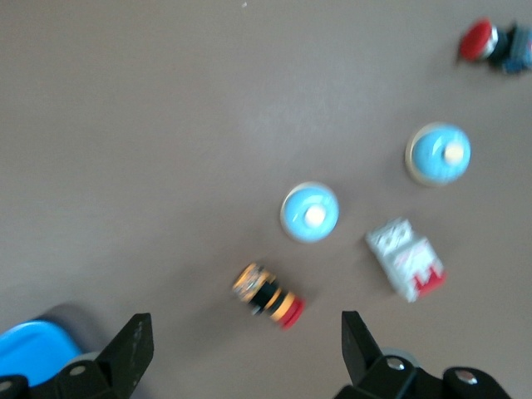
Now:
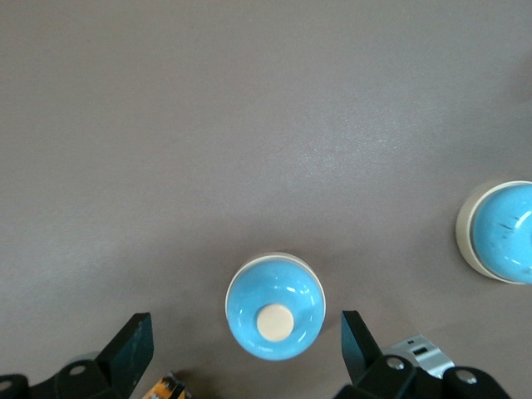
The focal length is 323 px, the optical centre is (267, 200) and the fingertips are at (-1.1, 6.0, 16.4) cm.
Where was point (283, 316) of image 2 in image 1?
[318, 212]
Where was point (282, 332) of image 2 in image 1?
[319, 221]
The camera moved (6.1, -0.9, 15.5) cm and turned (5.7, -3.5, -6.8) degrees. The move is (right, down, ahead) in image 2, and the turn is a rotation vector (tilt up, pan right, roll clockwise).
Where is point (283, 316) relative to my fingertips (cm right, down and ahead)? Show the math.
In image 1: (318, 212)
Lens distortion: small
Corrected for the turn = (318, 212) rotated by (-5.7, 3.5, 6.8) degrees = (335, 252)
Disparity in y = 252 - 316 = -64 px
Pixels from centre = 252 - 200 = 52 px
Depth = (focal length × move down - pixels from centre × move ahead) / disparity = (323 × (-0.9) - 52 × 15.5) / (-64) = (-290.7 - 806) / (-64) = -1096.7 / (-64) = 17.1 cm
Right of the camera = (x - centre x) × depth / focal length = (283 - 267) × 17.1 / 323 = 0.8 cm
Down from the camera = (y - centre y) × depth / focal length = (316 - 200) × 17.1 / 323 = 6.1 cm
Offset = (right, down, depth) - fingertips = (0.8, 6.1, 17.1) - (-1.1, 6.0, 16.4) = (1.9, 0.1, 0.7) cm
Would the fingertips close on that exact spot? maybe
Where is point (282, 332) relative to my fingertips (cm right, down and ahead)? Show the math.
In image 1: (319, 221)
Lens distortion: small
Corrected for the turn = (319, 221) rotated by (-5.7, 3.5, 6.8) degrees = (335, 261)
Disparity in y = 261 - 332 = -71 px
Pixels from centre = 261 - 200 = 61 px
Depth = (focal length × move down - pixels from centre × move ahead) / disparity = (323 × (-0.9) - 61 × 15.5) / (-71) = (-290.7 - 945.5) / (-71) = -1236.2 / (-71) = 17.4 cm
Right of the camera = (x - centre x) × depth / focal length = (282 - 267) × 17.4 / 323 = 0.8 cm
Down from the camera = (y - centre y) × depth / focal length = (332 - 200) × 17.4 / 323 = 7.1 cm
Offset = (right, down, depth) - fingertips = (0.8, 7.1, 17.4) - (-1.1, 6.0, 16.4) = (1.9, 1.1, 1.0) cm
Would the fingertips close on that exact spot? maybe
